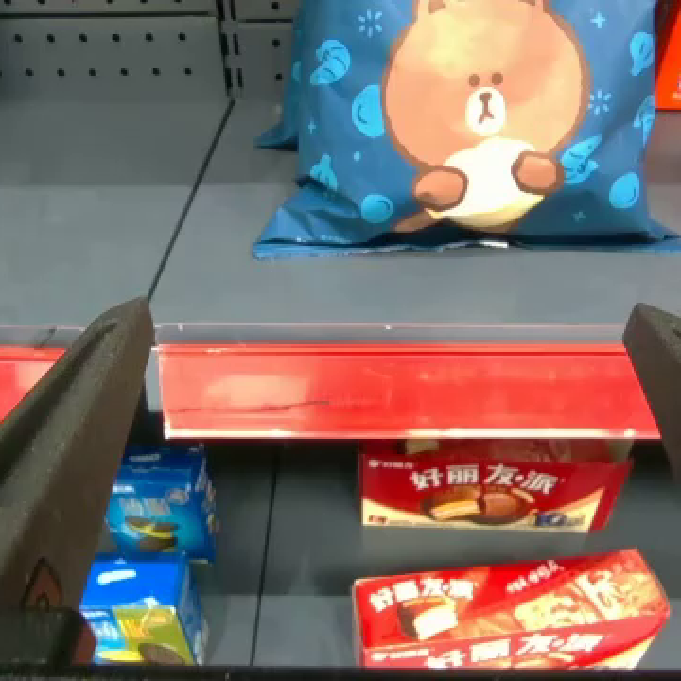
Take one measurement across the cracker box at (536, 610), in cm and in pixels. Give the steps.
Actual span ≈ 24.3 cm
Edges: (356, 610), (668, 610)
Span in the image = 668 − 356 = 312 px
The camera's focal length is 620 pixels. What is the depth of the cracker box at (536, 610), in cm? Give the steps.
Distance = focal length × actual span ÷ span in the image = 620 × 24.3 ÷ 312 = 48.3 cm
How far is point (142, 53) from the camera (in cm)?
48.2
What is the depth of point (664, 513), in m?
0.658
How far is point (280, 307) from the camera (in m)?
0.275
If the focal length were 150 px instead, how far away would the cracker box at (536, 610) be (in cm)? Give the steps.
Distance = focal length × actual span ÷ span in the image = 150 × 24.3 ÷ 312 = 11.7 cm
